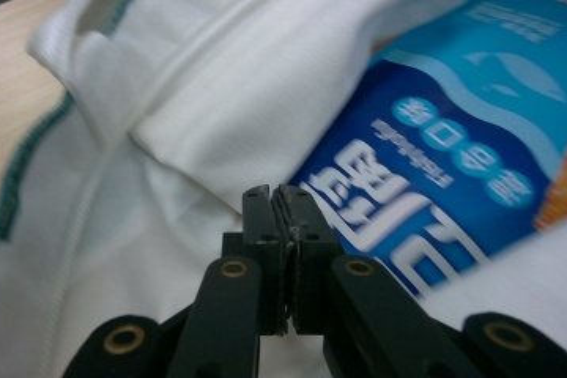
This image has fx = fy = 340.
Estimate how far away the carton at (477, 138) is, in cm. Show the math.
True size ≈ 8.9 cm
Endpoints: (370, 65), (548, 187)
Size in pixels = √((548 − 370)² + (187 − 65)²) = 216 px
Depth = focal length × true size ÷ size in pixels = 340 × 8.9 ÷ 216 = 14.0 cm
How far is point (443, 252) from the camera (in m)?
0.13
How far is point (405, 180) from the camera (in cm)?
13.6
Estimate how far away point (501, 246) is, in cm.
12.7
